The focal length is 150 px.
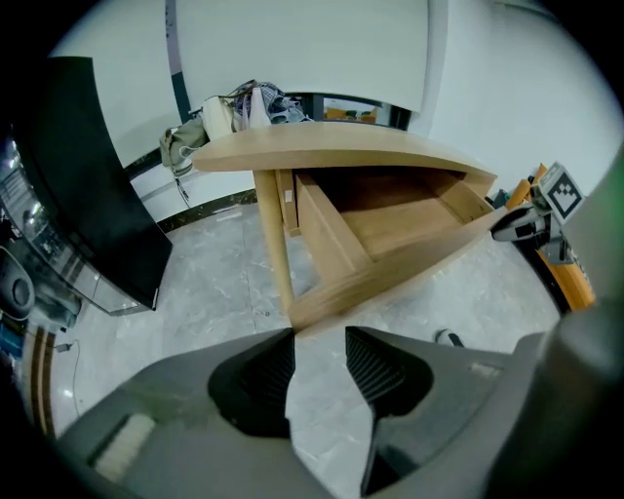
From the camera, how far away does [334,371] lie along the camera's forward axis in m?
0.34

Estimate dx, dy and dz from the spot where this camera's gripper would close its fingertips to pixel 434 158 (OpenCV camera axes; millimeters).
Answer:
(139, -171, 24)

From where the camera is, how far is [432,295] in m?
0.47

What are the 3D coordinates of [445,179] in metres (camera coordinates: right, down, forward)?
(0.284, -0.162, 0.240)

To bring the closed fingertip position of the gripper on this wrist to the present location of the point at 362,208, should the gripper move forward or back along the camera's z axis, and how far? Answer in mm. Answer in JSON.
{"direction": "forward", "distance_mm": 114}

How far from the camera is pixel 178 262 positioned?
56.7 cm

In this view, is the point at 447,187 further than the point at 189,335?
No

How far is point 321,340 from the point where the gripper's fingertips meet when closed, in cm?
34.7

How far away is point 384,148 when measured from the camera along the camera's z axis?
0.12 meters

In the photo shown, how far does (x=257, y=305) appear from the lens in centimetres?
45.8

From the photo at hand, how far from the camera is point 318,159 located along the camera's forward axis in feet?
0.35

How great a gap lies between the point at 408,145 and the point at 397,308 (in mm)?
474

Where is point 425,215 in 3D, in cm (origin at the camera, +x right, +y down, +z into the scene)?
(19.7, -6.7, 22.3)

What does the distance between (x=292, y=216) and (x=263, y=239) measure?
0.51 meters

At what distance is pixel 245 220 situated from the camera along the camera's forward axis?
2.471 ft

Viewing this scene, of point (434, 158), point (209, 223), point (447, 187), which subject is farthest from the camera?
point (209, 223)

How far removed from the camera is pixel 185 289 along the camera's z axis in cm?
47.8

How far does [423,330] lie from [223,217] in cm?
109.0

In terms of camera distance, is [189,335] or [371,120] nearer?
[189,335]

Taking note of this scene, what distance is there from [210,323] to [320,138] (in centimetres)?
57.6

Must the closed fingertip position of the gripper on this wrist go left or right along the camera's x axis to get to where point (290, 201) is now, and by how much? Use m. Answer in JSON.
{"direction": "left", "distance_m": 0.039}

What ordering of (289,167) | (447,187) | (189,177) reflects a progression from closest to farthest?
(289,167), (447,187), (189,177)

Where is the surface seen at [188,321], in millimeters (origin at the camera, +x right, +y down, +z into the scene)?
(-451, 242, 402)

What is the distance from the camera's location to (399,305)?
0.46m

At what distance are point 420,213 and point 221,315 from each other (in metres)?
0.61

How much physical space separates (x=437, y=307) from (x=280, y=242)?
59.5 cm

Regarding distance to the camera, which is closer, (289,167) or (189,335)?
(289,167)
